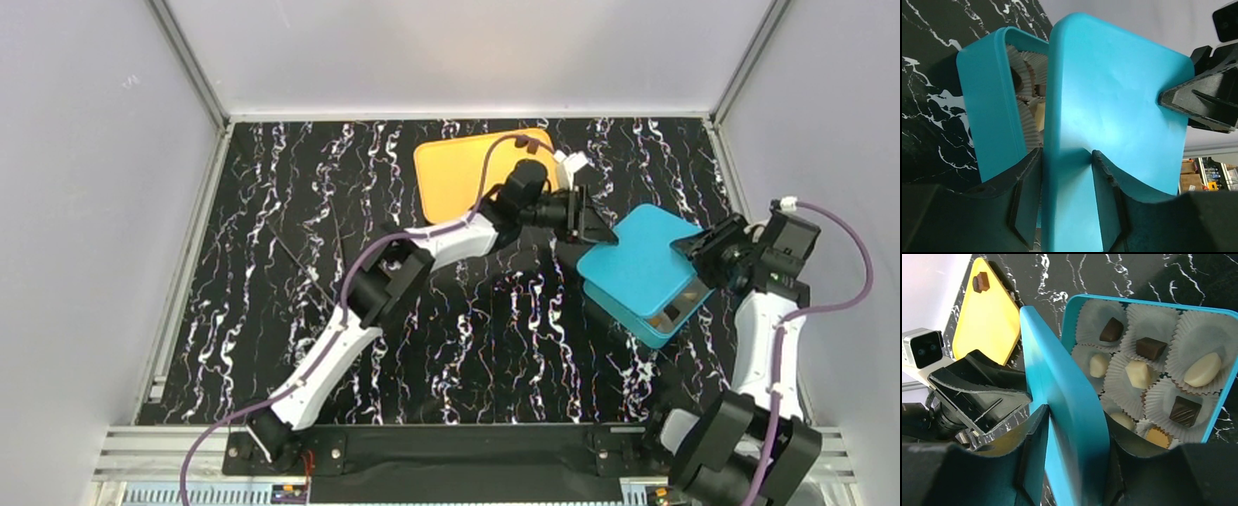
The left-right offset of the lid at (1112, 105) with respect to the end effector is 35 mm to the right.
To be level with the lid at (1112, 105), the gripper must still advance 37 mm.
